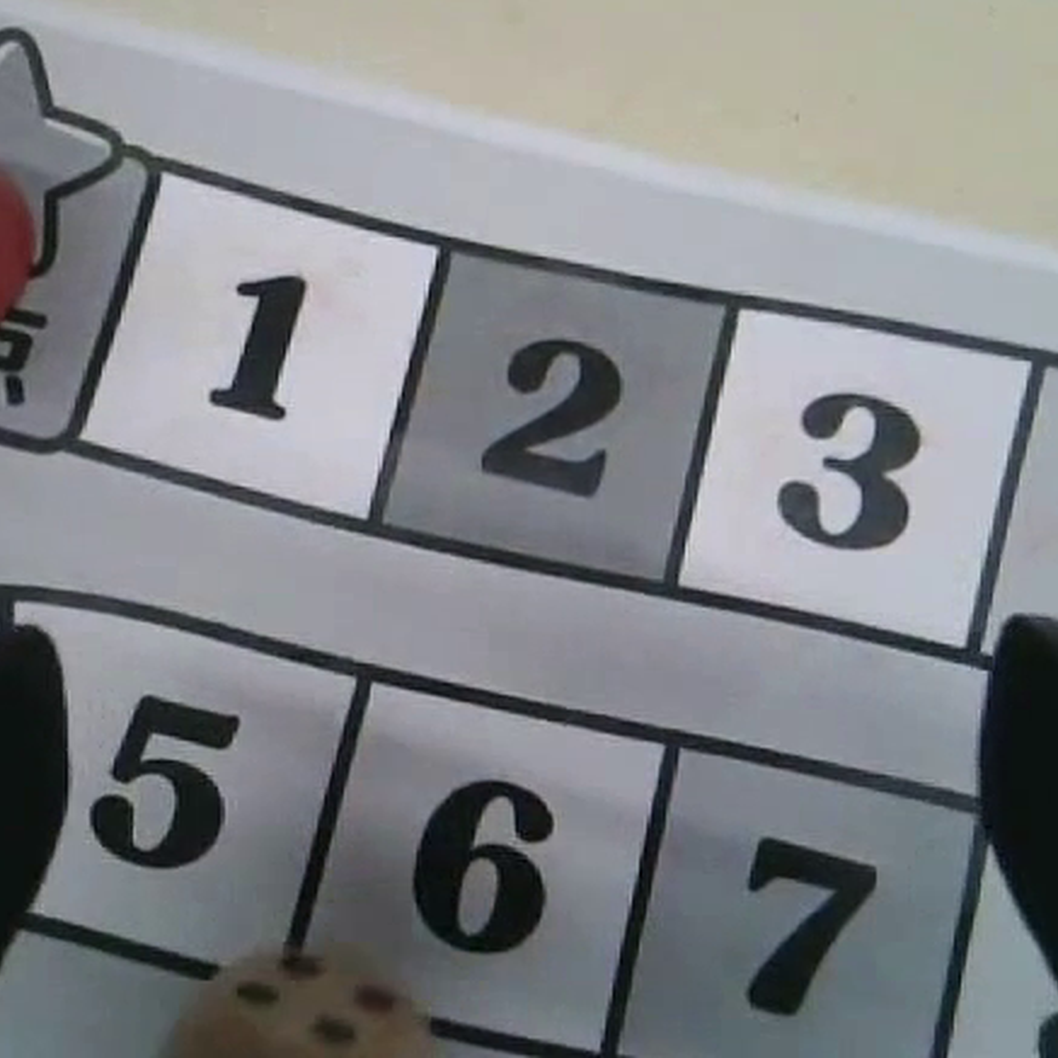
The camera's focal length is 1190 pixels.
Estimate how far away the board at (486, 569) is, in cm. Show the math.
Physical size ≈ 12.6 cm
Edge pixels: (390, 963), (590, 145)
Size in the image = √((590 - 390)² + (963 - 145)²) = 842 px
Depth = focal length × physical size / size in the image = 1190 × 12.6 / 842 = 17.8 cm
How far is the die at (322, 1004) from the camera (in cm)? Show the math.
Physical size ≈ 3.1 cm
Edge pixels: (190, 1004), (412, 1004)
Size in the image = 412 - 190 = 222 px
Depth = focal length × physical size / size in the image = 1190 × 3.1 / 222 = 16.6 cm
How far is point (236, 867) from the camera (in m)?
0.173
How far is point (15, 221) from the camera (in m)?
0.181
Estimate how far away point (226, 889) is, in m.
0.173
